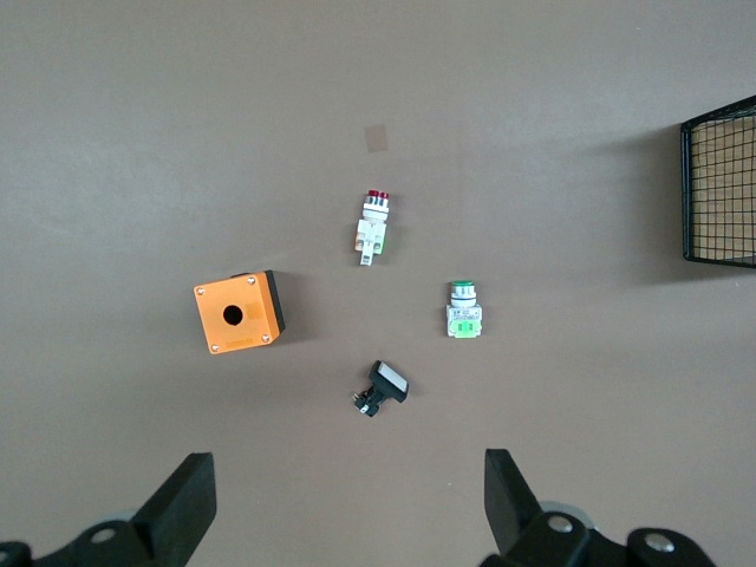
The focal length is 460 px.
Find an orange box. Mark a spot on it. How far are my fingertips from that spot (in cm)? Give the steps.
Where the fingertips would meet: pixel (352, 461), depth ≈ 16.4 cm
Orange box: pixel (240, 306), depth ≈ 49.3 cm
Ahead = object depth − fingertip depth = 49.3 − 16.4 = 32.9 cm
Right of the fingertips ≈ -14.2 cm
Down from the fingertips ≈ -4.3 cm
Total distance = √(ahead² + right² + down²) = √(32.9² + (-14.2)² + (-4.3)²) = 36.1 cm
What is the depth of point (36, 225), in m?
0.55
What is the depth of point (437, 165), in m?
0.53
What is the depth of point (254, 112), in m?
0.52
